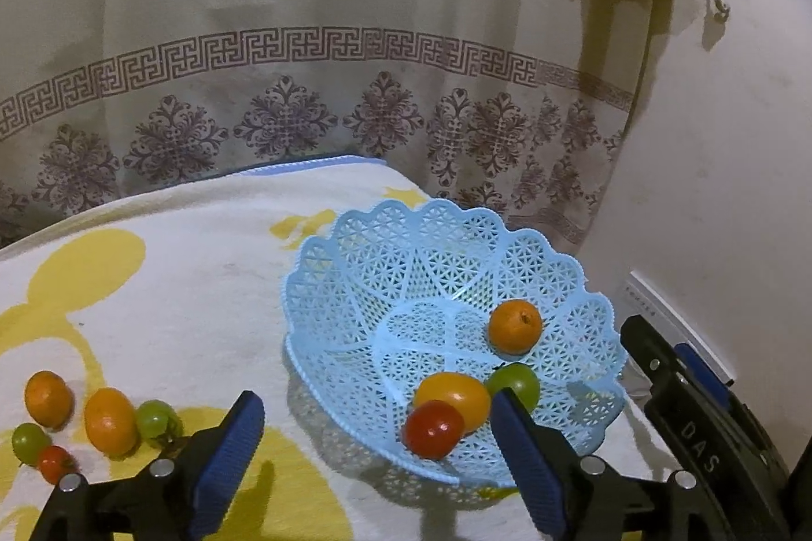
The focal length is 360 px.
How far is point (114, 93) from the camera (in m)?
0.285
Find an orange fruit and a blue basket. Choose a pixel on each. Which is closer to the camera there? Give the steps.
Orange fruit: pixel (517, 326), depth ≈ 22.3 cm
Blue basket: pixel (388, 302), depth ≈ 26.1 cm
Depths: 22.3 < 26.1
Closer to the camera: orange fruit
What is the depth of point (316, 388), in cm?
15.2
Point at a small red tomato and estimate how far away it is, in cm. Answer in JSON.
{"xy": [433, 428], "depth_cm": 15.5}
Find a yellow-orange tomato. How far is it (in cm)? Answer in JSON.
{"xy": [456, 388], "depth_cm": 18.0}
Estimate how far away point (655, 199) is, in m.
0.646
